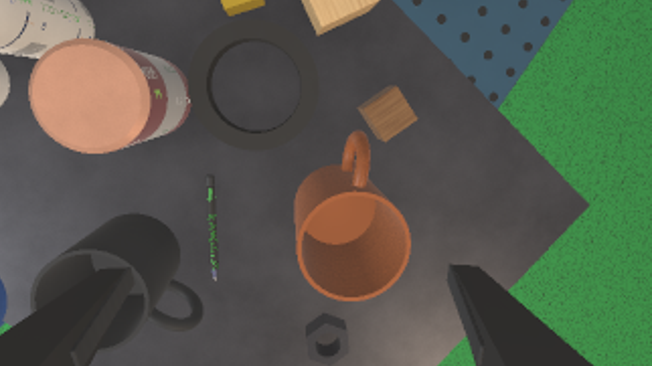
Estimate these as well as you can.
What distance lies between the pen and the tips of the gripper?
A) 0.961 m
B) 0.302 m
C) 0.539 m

B)

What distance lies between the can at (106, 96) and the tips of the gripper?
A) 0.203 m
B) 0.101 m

A)

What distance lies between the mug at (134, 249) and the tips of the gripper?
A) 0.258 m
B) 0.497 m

A)

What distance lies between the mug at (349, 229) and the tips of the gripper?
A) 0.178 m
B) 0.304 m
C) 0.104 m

B)

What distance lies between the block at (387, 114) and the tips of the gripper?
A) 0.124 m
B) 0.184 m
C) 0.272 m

C)

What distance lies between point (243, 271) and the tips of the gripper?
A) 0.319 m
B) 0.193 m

A)

